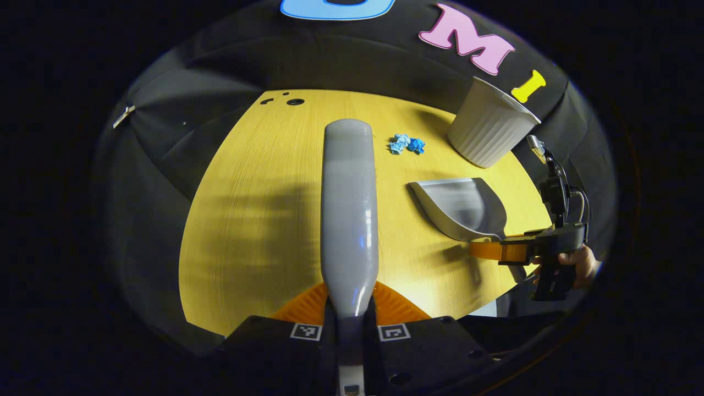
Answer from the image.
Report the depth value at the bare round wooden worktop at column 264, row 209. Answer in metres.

About 0.236 m

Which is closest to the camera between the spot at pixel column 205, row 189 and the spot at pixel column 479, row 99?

The spot at pixel column 205, row 189

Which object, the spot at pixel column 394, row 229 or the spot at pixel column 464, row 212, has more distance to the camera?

The spot at pixel column 464, row 212

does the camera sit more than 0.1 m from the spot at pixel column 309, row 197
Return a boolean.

True

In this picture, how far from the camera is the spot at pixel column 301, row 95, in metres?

About 0.461 m

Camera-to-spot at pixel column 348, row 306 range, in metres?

About 0.090 m

